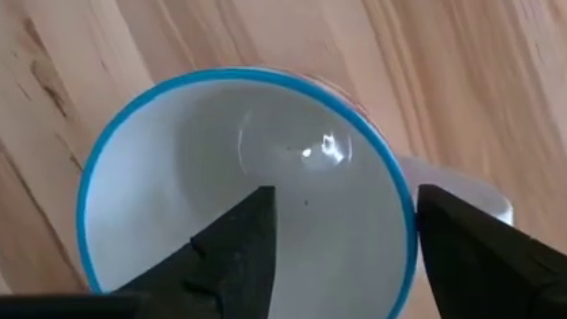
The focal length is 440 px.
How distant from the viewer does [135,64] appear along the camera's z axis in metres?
0.213

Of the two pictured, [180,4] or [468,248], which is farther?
[180,4]

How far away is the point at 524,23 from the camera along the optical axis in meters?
0.179

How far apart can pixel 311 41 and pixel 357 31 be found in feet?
0.069

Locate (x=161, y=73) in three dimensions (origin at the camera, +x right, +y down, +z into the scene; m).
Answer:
(-0.058, -0.041, 0.212)

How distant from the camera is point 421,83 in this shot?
7.58 inches

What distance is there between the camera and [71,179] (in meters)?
0.235

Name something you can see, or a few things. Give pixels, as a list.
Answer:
- white mug (322, 237)

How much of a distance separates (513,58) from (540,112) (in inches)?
1.07

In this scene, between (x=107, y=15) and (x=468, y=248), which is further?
(x=107, y=15)

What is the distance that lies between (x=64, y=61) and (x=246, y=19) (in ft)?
0.311

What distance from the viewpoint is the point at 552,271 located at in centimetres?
6.4

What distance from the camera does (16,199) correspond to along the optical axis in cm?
24.3

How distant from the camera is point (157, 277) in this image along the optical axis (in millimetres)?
64

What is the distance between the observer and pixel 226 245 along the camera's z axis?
0.243 ft

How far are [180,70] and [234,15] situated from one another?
1.47 inches

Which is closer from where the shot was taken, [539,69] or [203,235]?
[203,235]

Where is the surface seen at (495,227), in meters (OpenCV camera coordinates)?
(0.039, 0.013, 0.079)
